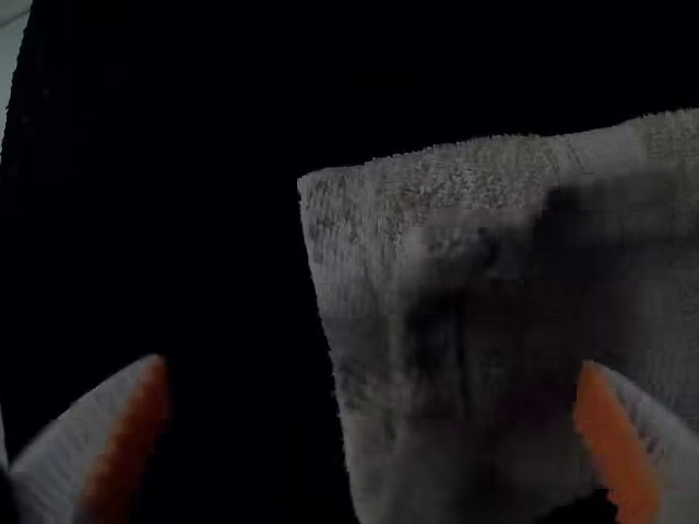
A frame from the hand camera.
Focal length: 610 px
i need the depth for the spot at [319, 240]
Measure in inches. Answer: Maybe 5.3 inches.
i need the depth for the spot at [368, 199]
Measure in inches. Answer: Maybe 5.4 inches.
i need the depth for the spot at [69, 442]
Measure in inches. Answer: Maybe 3.6 inches.
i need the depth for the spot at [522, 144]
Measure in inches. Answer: Maybe 5.6 inches.
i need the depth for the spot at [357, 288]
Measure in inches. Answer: Maybe 5.2 inches.
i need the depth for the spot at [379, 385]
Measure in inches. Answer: Maybe 5.5 inches.
